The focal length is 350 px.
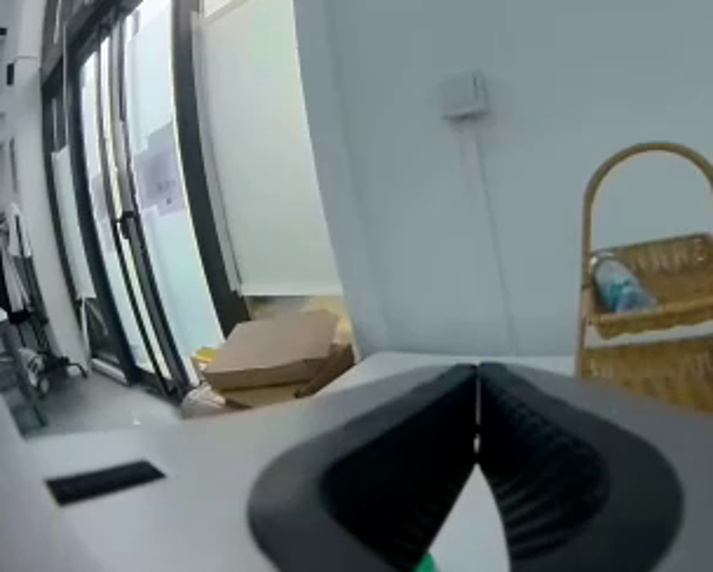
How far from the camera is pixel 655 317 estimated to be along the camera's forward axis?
213 millimetres

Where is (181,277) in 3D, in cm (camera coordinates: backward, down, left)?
(-192.9, -1.3, 91.2)

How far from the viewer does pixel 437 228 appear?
712 millimetres

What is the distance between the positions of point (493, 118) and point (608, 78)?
0.748ft

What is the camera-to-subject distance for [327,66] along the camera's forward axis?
2.310 feet

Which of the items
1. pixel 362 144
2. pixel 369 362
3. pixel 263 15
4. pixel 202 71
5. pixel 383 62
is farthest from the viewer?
pixel 202 71

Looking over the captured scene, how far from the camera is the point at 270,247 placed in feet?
4.895

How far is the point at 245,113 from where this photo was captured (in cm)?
135.6

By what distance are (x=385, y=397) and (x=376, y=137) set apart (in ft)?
2.323

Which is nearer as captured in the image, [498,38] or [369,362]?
[498,38]

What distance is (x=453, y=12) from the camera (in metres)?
0.529

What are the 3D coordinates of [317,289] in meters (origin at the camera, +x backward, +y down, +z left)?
(-1.421, 0.014, 0.146)

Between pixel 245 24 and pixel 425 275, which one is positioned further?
pixel 245 24

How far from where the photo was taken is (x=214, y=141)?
151.1cm

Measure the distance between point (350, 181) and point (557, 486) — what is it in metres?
0.757

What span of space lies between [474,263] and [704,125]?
1.696 ft

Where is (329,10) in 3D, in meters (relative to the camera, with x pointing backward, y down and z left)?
(-0.670, -0.603, 0.104)

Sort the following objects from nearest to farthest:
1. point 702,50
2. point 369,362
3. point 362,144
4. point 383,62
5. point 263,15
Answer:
point 702,50
point 383,62
point 362,144
point 369,362
point 263,15

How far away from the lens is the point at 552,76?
47.7 cm

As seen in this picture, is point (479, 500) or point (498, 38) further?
point (498, 38)

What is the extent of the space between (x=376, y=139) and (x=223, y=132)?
39.99 inches

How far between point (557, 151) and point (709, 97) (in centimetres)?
30.1

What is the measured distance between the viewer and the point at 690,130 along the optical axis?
1.222 feet
